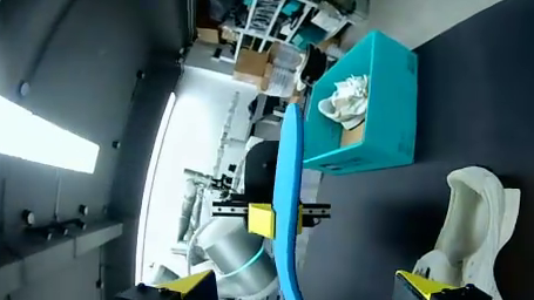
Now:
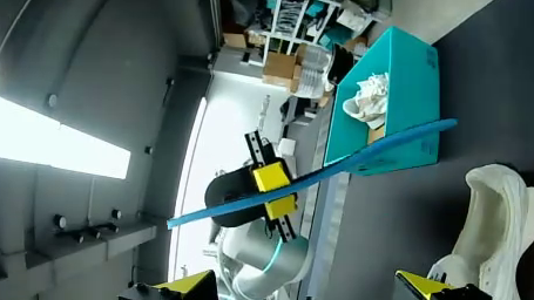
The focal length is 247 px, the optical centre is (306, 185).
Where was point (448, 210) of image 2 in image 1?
[425, 208]
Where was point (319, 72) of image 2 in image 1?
[291, 71]
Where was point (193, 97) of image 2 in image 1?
[162, 92]
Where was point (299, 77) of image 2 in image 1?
[270, 76]
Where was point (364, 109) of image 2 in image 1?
[340, 109]
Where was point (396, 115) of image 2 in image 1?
[374, 116]
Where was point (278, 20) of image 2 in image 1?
[253, 17]
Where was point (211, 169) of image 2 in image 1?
[178, 167]
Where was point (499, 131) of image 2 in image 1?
[476, 136]
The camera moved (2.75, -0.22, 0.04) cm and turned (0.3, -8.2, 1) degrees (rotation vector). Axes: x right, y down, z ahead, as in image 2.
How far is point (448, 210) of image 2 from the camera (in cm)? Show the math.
Match in image 1: (425, 208)
Lens distortion: too large to triangulate
Depth ≈ 40.3 cm
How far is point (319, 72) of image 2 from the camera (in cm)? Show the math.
Match in image 1: (291, 71)
Lens distortion: too large to triangulate
Depth ≈ 270.2 cm
